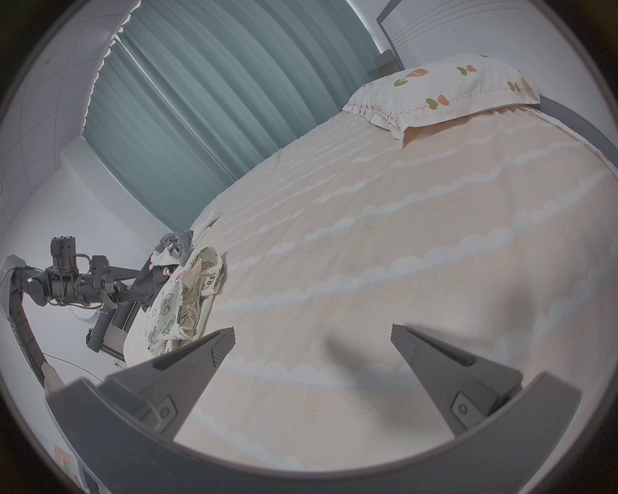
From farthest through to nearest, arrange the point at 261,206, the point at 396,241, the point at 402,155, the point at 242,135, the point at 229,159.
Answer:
the point at 229,159 → the point at 242,135 → the point at 261,206 → the point at 402,155 → the point at 396,241

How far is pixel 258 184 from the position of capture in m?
0.62

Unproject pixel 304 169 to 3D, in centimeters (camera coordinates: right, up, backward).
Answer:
(-1.1, 20.5, -41.5)

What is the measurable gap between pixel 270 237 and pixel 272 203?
134 mm

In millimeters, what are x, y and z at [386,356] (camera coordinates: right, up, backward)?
(50, -71, -90)

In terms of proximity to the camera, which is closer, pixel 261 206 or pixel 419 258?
pixel 419 258

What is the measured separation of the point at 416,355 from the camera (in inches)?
2.45

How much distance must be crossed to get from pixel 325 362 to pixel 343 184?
0.778 ft

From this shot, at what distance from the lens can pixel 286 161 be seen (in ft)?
2.06

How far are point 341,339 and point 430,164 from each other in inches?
8.92

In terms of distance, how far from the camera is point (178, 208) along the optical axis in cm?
188.4

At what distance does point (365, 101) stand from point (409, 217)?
22.37 inches

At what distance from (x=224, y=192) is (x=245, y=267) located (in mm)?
1289

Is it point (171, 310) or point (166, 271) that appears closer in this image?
point (171, 310)

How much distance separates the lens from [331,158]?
362mm

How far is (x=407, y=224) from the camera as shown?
14.2 centimetres

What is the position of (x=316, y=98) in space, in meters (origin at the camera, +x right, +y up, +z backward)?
(0.060, 1.140, -1.011)

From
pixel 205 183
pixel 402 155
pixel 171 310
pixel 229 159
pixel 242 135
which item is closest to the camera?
pixel 402 155

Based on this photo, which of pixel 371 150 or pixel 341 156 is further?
pixel 341 156

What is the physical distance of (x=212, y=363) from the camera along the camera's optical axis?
6.4cm

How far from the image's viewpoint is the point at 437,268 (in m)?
0.10

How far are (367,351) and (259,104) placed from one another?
159.9 centimetres

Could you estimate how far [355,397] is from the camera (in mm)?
83
